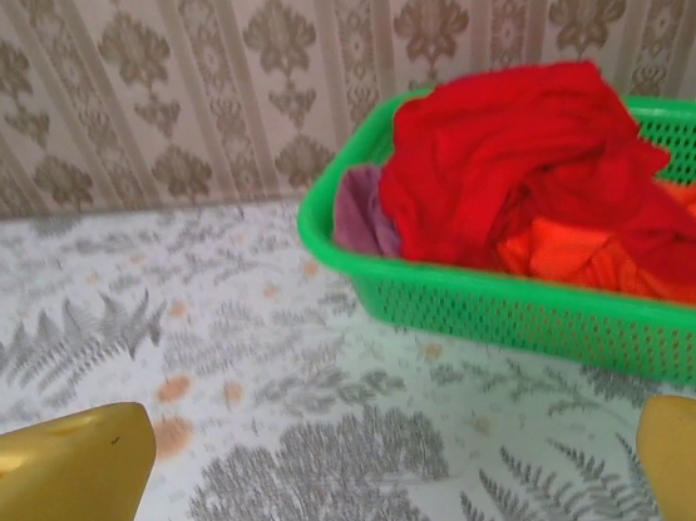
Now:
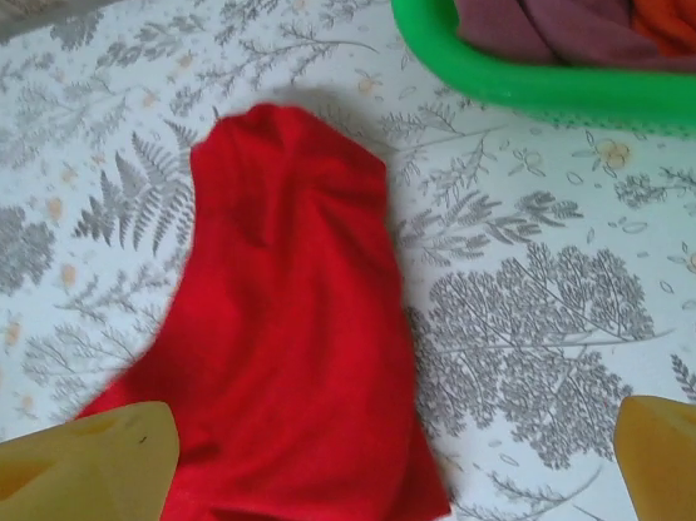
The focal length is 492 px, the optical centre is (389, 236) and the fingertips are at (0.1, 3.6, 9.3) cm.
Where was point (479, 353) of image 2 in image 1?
[311, 489]
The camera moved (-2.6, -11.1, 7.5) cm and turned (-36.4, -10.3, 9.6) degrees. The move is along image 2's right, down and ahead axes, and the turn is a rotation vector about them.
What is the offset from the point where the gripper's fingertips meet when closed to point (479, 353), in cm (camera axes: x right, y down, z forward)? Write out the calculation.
Same point in image 1: (311, 489)
Lens distortion: small
With the camera's turn undone = (311, 489) rotated by (36.4, 10.3, -9.6) degrees = (419, 158)
Shift in y = 158 - 353 = -195 px
Pixels from centre = 158 - 236 = -78 px
Depth = (focal length * move down - pixels from centre * move ahead) / shift = (492 * (-11.1) - (-78) * 7.5) / (-195) = (-5461.2 - (-585)) / (-195) = -4876.2 / (-195) = 25.0 cm
Right of the camera = (x - centre x) * depth / focal length = (479 - 389) * 25.0 / 492 = 4.6 cm
Down from the camera = (y - centre y) * depth / focal length = (353 - 236) * 25.0 / 492 = 5.9 cm
From the fingertips = (right, down, depth) - fingertips = (4.6, 5.9, 25.0) - (0.1, 3.6, 9.3) = (4.5, 2.3, 15.7) cm
Between the fingers? no
